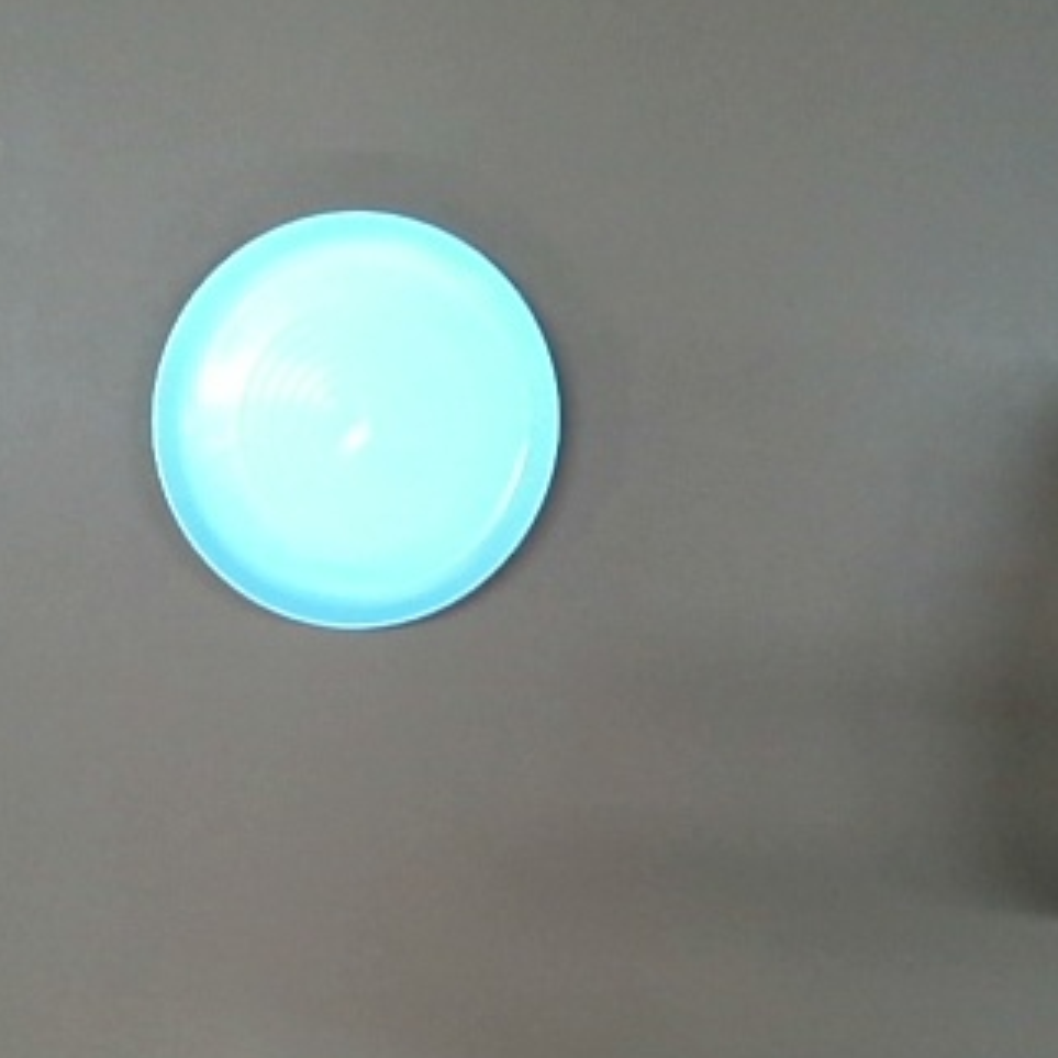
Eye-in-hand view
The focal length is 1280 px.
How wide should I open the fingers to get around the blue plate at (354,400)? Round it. 19 centimetres
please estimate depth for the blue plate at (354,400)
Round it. 59 centimetres
